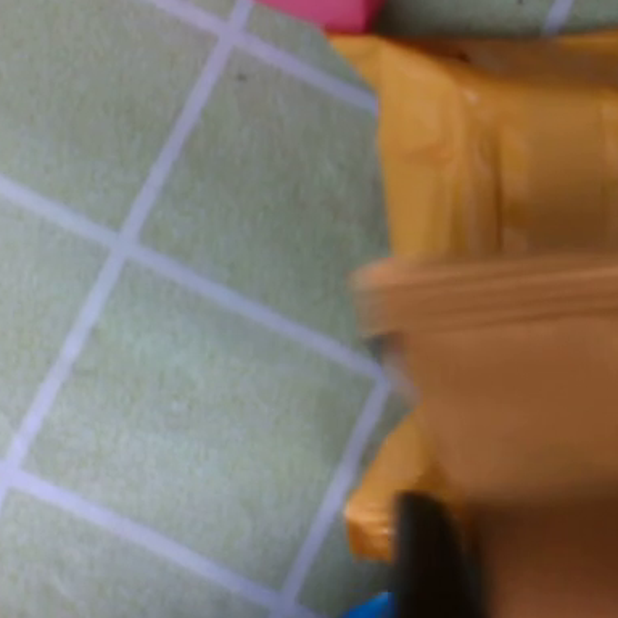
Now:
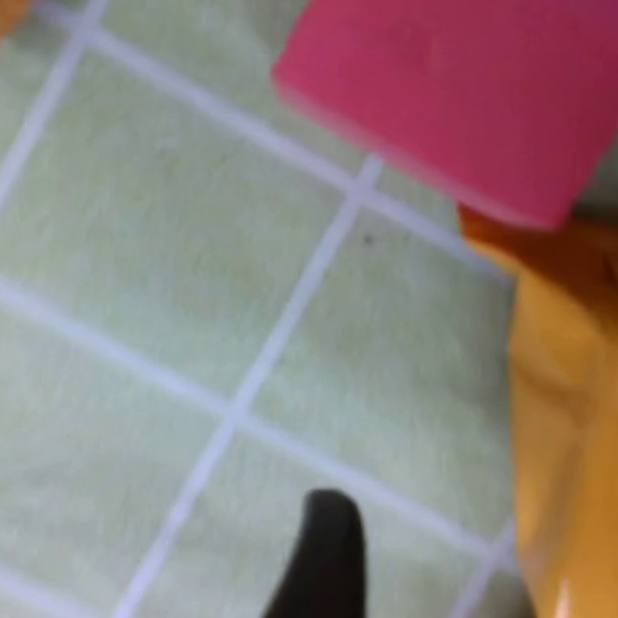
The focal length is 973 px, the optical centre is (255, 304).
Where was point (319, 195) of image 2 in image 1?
[192, 37]
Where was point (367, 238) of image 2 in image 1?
[240, 76]
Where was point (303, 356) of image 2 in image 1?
[187, 186]
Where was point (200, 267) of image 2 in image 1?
[84, 106]
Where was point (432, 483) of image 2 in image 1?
[320, 305]
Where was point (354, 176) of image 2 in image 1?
[225, 20]
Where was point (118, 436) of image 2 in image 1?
[9, 270]
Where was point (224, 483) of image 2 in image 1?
[116, 313]
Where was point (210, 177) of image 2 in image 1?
[89, 24]
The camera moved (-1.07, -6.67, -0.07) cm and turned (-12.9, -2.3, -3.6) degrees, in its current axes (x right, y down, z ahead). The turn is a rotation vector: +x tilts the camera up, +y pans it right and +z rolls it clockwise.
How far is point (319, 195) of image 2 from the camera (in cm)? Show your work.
Same point in image 1: (192, 37)
Lens distortion: small
With the camera's turn undone = (192, 37) rotated by (12.9, 2.3, 3.6) degrees = (253, -221)
Shift in y = -221 − 195 = -416 px
Pixels from centre = -221 − 304 = -525 px
Depth = (focal length × move down − pixels from centre × move ahead) / shift = (973 × (-6.67) − (-525) × (-0.07)) / (-416) = (-6489.91 − 36.75) / (-416) = -6526.66 / (-416) = 15.7 cm
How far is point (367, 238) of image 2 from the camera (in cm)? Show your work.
Same point in image 1: (240, 76)
Lens distortion: small
With the camera's turn undone = (240, 76) rotated by (12.9, 2.3, 3.6) degrees = (302, -172)
Shift in y = -172 − 238 = -410 px
Pixels from centre = -172 − 304 = -476 px
Depth = (focal length × move down − pixels from centre × move ahead) / shift = (973 × (-6.67) − (-476) × (-0.07)) / (-410) = (-6489.91 − 33.32) / (-410) = -6523.23 / (-410) = 15.9 cm
